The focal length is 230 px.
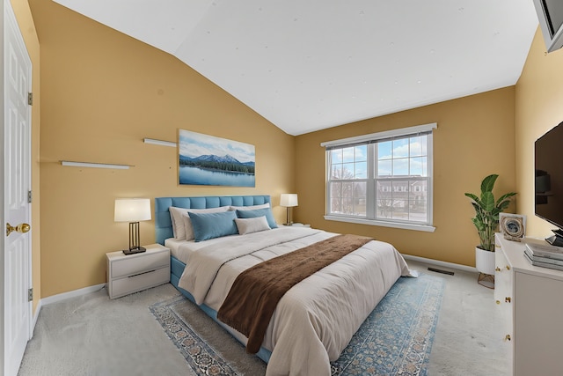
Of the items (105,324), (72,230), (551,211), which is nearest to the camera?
(551,211)

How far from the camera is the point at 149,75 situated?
9.96ft

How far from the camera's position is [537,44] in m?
2.13

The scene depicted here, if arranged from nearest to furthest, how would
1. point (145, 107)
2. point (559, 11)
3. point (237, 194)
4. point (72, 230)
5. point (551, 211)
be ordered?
point (559, 11), point (551, 211), point (72, 230), point (145, 107), point (237, 194)

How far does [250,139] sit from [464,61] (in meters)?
3.25

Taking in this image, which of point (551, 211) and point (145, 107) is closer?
point (551, 211)

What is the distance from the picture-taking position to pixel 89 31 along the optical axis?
8.50 feet

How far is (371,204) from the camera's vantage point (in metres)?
4.18

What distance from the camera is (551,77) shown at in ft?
6.07

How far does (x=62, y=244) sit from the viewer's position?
2.43 meters

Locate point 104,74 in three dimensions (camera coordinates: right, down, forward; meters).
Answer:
(-2.11, -1.35, 2.70)

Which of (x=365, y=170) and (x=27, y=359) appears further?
(x=365, y=170)

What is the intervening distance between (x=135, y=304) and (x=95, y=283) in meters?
0.72

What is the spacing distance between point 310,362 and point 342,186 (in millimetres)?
3663

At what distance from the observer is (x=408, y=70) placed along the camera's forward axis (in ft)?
9.27

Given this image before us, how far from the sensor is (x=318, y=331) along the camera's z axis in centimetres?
138

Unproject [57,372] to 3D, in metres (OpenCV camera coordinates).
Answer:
(-1.49, 1.22, 1.50)

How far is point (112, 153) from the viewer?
2.74 meters

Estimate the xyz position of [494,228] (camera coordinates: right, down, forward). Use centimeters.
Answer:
(270, 51, 286)

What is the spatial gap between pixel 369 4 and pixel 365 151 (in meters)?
2.51

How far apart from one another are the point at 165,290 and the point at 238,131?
8.98 feet

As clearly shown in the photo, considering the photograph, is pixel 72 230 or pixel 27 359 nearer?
pixel 27 359

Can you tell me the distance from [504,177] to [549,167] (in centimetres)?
188
